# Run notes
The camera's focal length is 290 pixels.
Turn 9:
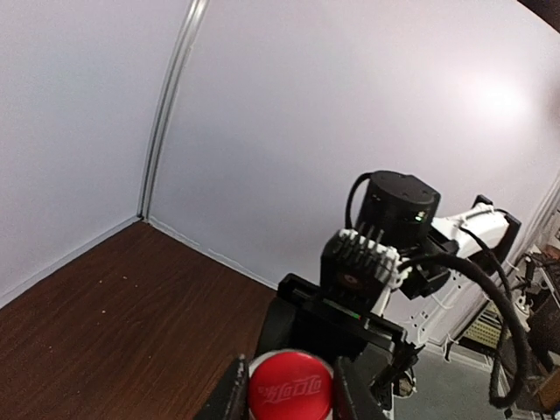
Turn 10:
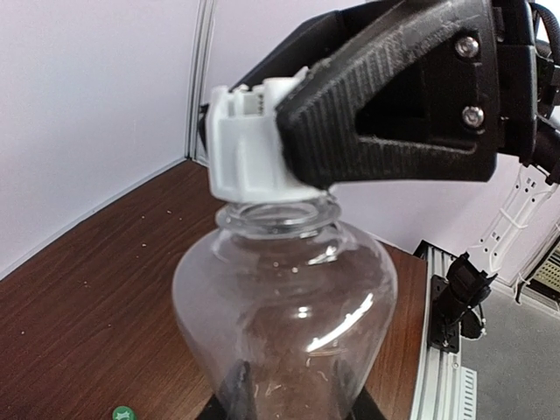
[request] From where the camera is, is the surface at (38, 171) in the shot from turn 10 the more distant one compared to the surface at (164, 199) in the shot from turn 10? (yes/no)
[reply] no
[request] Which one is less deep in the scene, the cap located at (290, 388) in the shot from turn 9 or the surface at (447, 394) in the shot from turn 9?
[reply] the cap located at (290, 388) in the shot from turn 9
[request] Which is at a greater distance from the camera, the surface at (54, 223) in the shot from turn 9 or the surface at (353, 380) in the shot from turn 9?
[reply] the surface at (54, 223) in the shot from turn 9
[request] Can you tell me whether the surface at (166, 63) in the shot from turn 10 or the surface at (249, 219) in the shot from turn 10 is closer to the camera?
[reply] the surface at (249, 219) in the shot from turn 10
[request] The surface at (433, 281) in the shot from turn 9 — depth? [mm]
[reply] 265 millimeters
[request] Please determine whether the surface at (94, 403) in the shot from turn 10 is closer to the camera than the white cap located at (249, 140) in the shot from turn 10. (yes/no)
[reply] no
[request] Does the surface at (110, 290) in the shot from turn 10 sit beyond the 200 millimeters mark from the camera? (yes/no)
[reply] yes
